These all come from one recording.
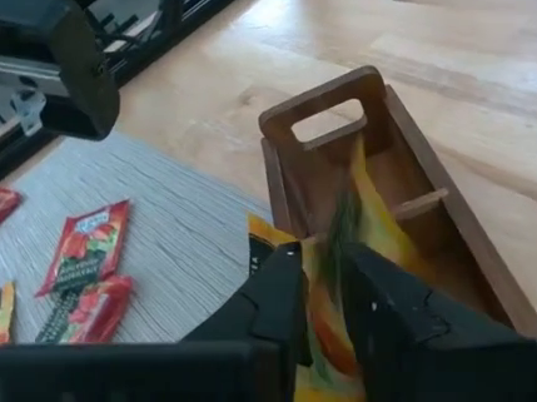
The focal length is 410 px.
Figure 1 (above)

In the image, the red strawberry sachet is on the left.
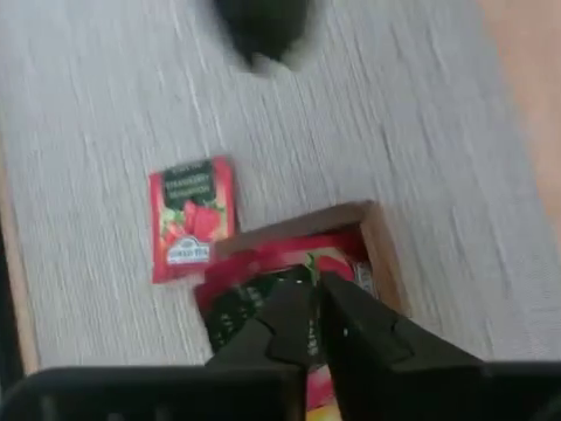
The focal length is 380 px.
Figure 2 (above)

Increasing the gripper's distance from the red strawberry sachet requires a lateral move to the right.
